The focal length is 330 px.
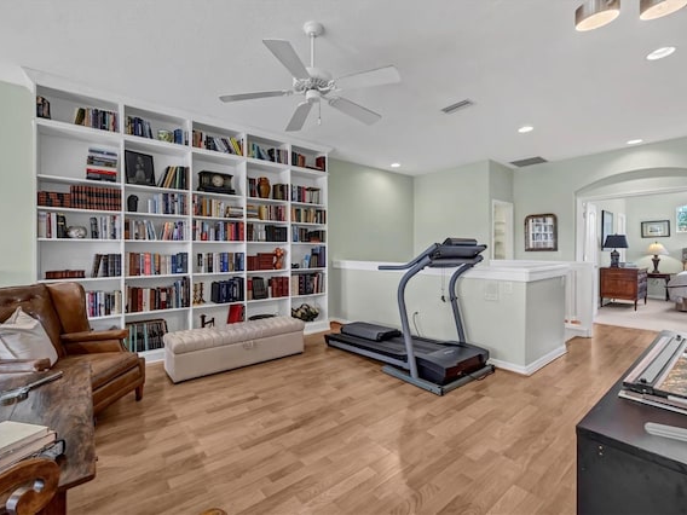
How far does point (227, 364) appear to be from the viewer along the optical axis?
11.0ft

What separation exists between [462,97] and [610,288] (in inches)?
234

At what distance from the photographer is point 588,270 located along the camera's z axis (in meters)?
4.67

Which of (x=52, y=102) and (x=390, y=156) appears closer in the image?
(x=52, y=102)

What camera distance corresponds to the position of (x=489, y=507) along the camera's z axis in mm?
1605

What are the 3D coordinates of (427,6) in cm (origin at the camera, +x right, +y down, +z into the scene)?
(54, -162, 216)

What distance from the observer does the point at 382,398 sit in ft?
9.07

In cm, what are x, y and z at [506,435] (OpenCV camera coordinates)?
(106, 117, 220)

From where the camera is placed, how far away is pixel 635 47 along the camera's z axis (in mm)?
2617

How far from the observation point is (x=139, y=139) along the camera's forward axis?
353 centimetres

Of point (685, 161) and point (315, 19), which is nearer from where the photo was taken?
point (315, 19)

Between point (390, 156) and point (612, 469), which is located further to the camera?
point (390, 156)

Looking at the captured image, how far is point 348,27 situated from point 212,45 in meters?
1.07

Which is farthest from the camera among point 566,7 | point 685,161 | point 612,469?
point 685,161

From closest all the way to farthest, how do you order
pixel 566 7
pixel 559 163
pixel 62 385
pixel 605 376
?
pixel 62 385 < pixel 566 7 < pixel 605 376 < pixel 559 163

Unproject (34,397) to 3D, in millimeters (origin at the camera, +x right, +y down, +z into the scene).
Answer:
(-1272, 574, 1360)

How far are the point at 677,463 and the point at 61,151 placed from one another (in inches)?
185

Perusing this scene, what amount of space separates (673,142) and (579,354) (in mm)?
3491

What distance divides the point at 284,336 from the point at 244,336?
0.49 m

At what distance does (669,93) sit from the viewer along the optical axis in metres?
3.39

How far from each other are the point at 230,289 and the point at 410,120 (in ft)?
9.98

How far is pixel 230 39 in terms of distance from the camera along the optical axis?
2.50m

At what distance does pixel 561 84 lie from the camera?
3177 millimetres
